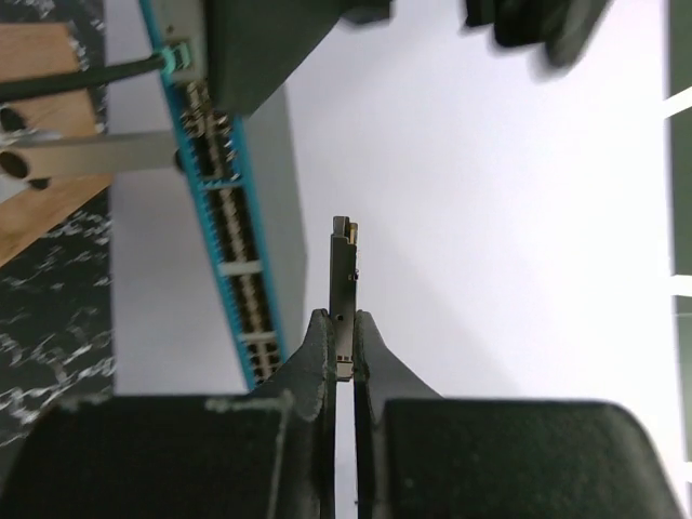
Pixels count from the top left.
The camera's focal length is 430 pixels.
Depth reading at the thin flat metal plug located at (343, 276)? 135 mm.
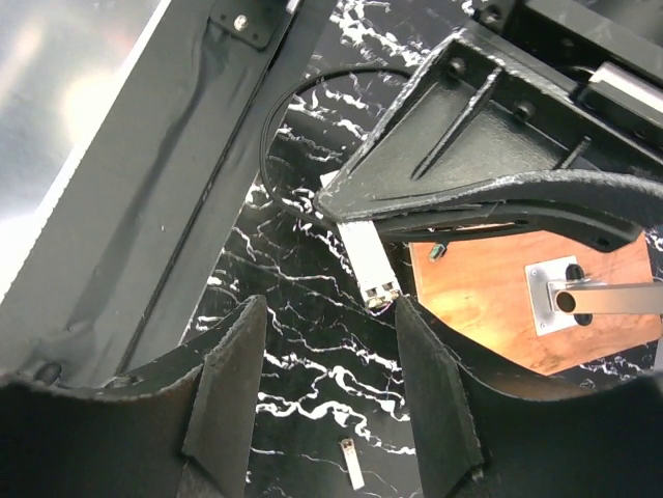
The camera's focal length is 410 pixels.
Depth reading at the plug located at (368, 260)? 152 mm.
